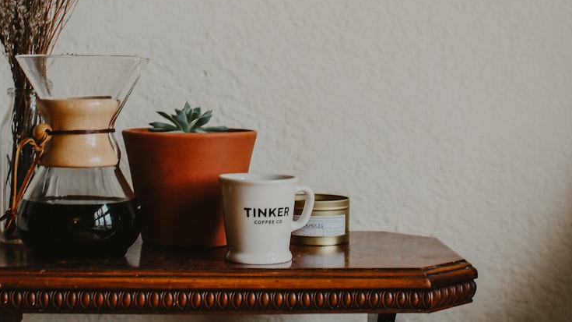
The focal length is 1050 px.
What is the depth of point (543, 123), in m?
1.321
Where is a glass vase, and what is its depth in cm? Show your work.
Pixel: (8, 149)
Opposite edges: (4, 241), (22, 90)
Size in the image = √((22 - 4)² + (241 - 90)²) = 152 px
Real size ≈ 17.5 cm
Depth = focal length · real size / size in the image = 1050 · 17.5 / 152 = 120.9 cm
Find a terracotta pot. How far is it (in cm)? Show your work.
Pixel: (184, 182)
Opposite edges: (158, 245), (205, 132)
Size in the image = √((205 - 158)² + (245 - 132)²) = 122 px
Real size ≈ 13.3 cm
Depth = focal length · real size / size in the image = 1050 · 13.3 / 122 = 114.5 cm
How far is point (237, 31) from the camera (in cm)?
132.8
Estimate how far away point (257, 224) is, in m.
1.076
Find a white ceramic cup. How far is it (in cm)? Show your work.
Pixel: (261, 216)
Opposite edges: (251, 263), (270, 174)
Size in the image = √((270 - 251)² + (263 - 174)²) = 91 px
Real size ≈ 9.4 cm
Depth = focal length · real size / size in the image = 1050 · 9.4 / 91 = 108.5 cm
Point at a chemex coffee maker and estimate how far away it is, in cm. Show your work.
Pixel: (76, 159)
Opposite edges: (73, 257), (81, 56)
Size in the image = √((81 - 73)² + (257 - 56)²) = 201 px
Real size ≈ 21.2 cm
Depth = focal length · real size / size in the image = 1050 · 21.2 / 201 = 110.7 cm
